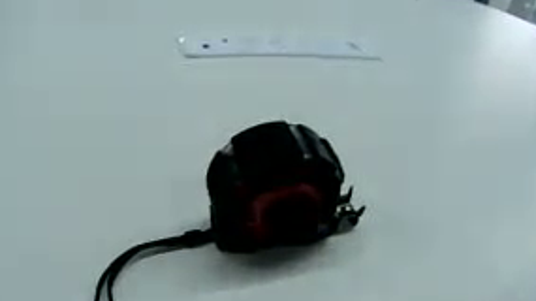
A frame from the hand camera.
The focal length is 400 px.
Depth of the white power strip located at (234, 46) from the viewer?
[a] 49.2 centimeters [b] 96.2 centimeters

[a] 49.2 centimeters

